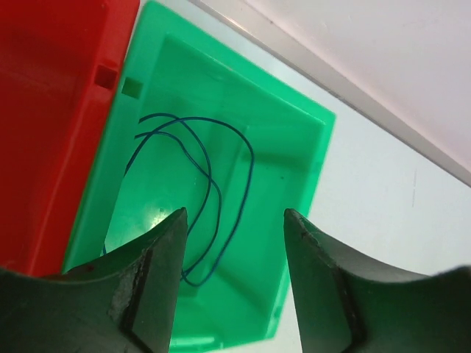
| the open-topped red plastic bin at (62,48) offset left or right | left 0.091 m |
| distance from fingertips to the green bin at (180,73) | 0.078 m |
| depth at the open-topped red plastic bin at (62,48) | 0.151 m |
